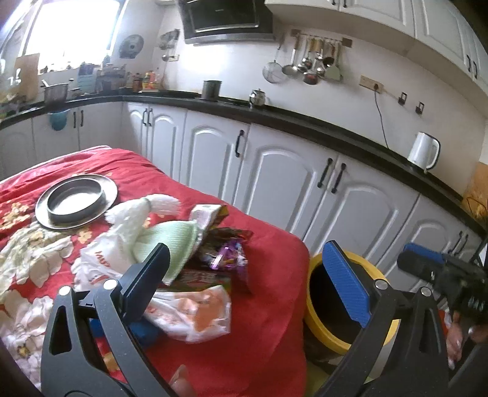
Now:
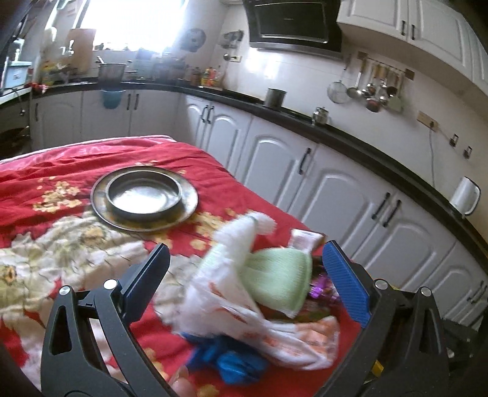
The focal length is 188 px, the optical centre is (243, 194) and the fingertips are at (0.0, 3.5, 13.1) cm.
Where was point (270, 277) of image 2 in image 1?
[150, 247]
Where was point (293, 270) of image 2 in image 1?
[174, 239]
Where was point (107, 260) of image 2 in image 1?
[44, 254]
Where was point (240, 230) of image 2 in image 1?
[125, 209]
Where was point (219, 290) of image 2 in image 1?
[106, 262]
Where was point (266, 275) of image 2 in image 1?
[148, 246]
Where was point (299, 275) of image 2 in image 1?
[180, 244]
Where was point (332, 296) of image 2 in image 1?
[237, 267]
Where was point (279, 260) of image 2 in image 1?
[163, 232]
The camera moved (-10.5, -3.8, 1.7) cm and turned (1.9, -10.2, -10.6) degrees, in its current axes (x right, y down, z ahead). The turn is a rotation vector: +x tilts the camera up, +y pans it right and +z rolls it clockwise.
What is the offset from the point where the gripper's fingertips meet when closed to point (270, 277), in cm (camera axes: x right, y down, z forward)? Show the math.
Match in image 1: (150, 247)
Lens distortion: too large to triangulate
Depth by eye ≈ 18.2 cm
Right of the camera ≈ 2.8 cm
Down from the camera ≈ 8.7 cm
From the fingertips = (right, down, depth) - fingertips = (2.8, 8.7, 18.2) - (0.0, 3.5, 13.1) = (2.8, 5.2, 5.1) cm
Between the fingers? no
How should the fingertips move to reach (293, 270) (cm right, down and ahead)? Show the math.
Match in image 1: (174, 239)
Lens distortion: too large to triangulate
Depth by eye ≈ 19.0 cm
Right of the camera ≈ 5.5 cm
Down from the camera ≈ 8.4 cm
From the fingertips = (right, down, depth) - fingertips = (5.5, 8.4, 19.0) - (0.0, 3.5, 13.1) = (5.5, 4.9, 5.9) cm
Between the fingers? no
